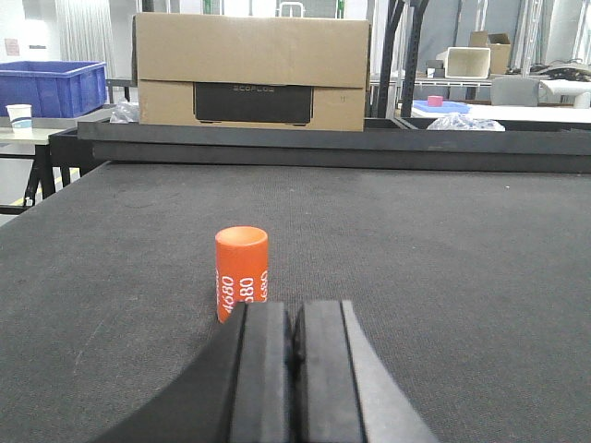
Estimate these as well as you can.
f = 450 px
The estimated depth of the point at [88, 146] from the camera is 125.0 cm.
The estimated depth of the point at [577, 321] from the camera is 41.1 cm.
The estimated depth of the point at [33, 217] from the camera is 65.7 cm.
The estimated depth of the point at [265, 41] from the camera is 88.8 cm.
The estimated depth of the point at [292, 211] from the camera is 67.8 cm.
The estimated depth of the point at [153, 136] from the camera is 90.2 cm.
